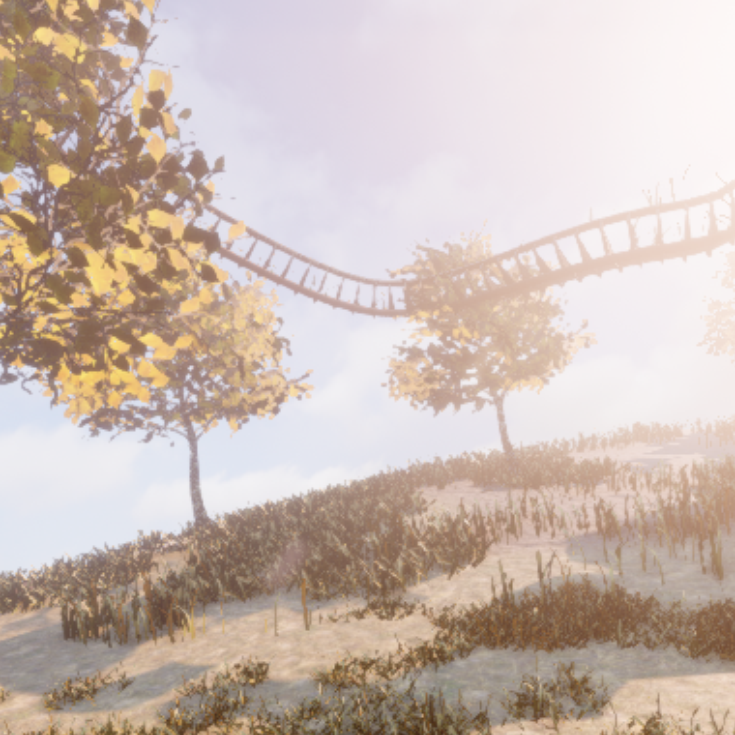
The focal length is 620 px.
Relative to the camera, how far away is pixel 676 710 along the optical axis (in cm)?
622

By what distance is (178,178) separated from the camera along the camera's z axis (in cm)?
1428

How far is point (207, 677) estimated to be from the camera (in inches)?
405

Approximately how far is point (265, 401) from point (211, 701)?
66.1ft

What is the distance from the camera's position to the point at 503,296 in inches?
1083

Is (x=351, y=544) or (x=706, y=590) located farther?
(x=351, y=544)

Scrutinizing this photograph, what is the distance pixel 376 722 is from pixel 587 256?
2027 cm

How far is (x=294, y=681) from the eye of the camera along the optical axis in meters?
9.35

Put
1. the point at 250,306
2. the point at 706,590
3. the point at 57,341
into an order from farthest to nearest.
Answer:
the point at 250,306 → the point at 57,341 → the point at 706,590

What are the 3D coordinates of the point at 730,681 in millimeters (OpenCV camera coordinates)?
(4328, 3751, 6721)

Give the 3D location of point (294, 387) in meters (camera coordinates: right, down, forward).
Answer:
(-3.52, 1.22, 31.12)

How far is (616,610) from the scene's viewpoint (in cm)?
992

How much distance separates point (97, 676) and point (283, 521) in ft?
45.2

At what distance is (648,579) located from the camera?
463 inches

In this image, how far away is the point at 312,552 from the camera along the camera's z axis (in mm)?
18331

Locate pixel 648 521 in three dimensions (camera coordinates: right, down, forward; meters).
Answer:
(8.10, 4.47, 16.92)

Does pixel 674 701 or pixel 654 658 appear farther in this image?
pixel 654 658

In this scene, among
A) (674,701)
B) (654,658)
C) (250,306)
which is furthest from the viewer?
(250,306)

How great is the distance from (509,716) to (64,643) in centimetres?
1252

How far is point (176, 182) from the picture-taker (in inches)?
564

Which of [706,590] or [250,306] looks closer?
[706,590]

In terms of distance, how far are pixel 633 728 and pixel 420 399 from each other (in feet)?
82.5

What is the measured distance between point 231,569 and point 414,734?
13.4 m
